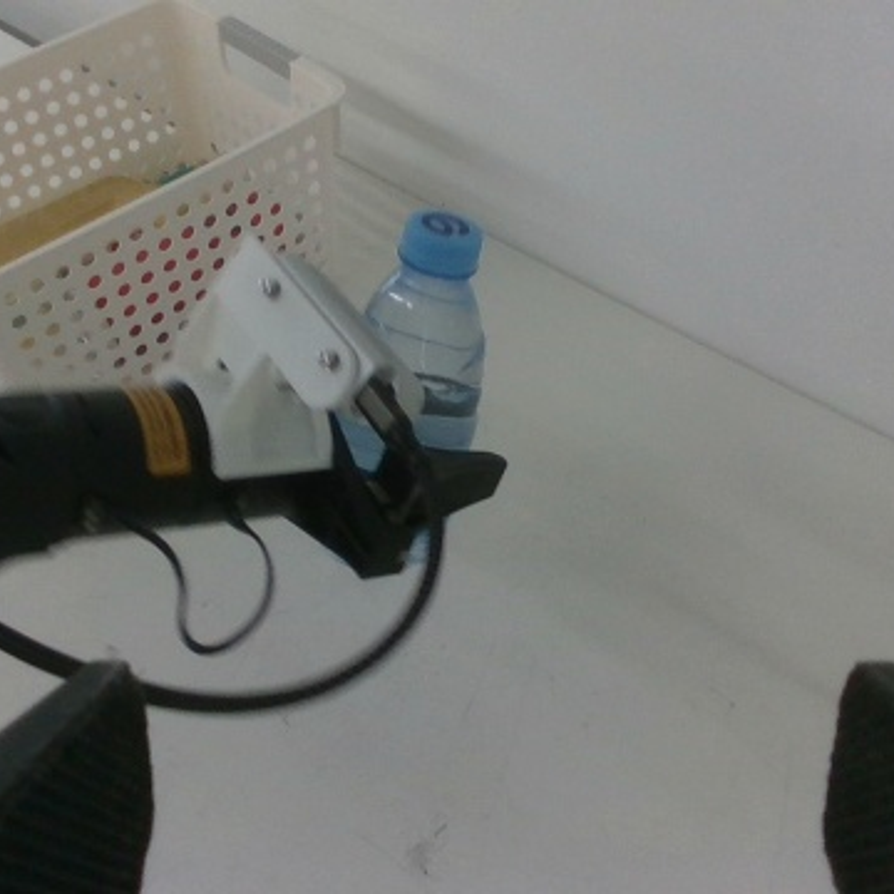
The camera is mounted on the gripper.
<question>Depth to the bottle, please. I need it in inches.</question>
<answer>About 17.6 inches.</answer>
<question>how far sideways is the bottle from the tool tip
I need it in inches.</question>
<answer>Left 0.4 inches.</answer>
